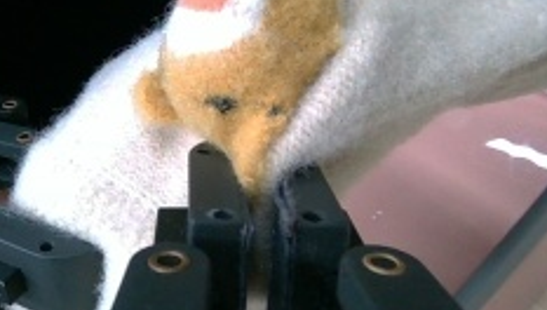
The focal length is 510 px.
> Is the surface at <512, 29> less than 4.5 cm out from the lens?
no
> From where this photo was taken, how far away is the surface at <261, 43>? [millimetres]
The depth is 91 mm.
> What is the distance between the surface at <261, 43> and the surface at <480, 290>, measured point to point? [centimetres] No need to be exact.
13 cm or so.
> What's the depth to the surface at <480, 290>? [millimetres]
186 mm or so.
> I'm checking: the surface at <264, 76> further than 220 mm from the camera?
no
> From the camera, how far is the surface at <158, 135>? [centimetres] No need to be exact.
I'd estimate 11 cm.
